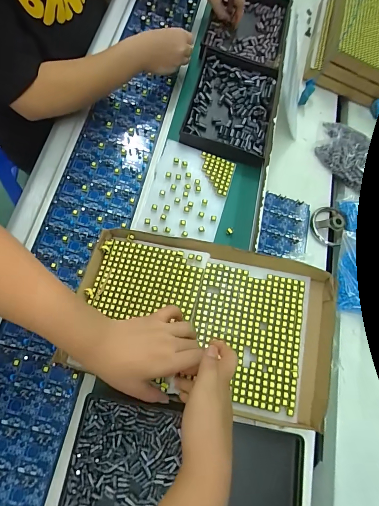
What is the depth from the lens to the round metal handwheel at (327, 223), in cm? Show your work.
Edges: (327, 206), (327, 246)
Physical size across the view: about 9.0 cm
Apparent size = 246 - 206 = 40 px
Focal length: about 310 px
Depth = focal length * physical size / apparent size = 310 * 9.0 / 40 = 69.8 cm
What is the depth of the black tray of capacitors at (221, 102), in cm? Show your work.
Edges: (237, 58), (206, 152)
Physical size across the view: about 19.6 cm
Apparent size = sqrt((237 - 206)^2 + (152 - 58)^2) = 99 px
Depth = focal length * physical size / apparent size = 310 * 19.6 / 99 = 61.4 cm
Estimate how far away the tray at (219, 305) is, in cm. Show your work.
Edges: (78, 292), (332, 345)
Physical size across the view: about 37.5 cm
Apparent size = sqrt((332 - 78)^2 + (345 - 292)^2) = 259 px
Depth = focal length * physical size / apparent size = 310 * 37.5 / 259 = 44.9 cm
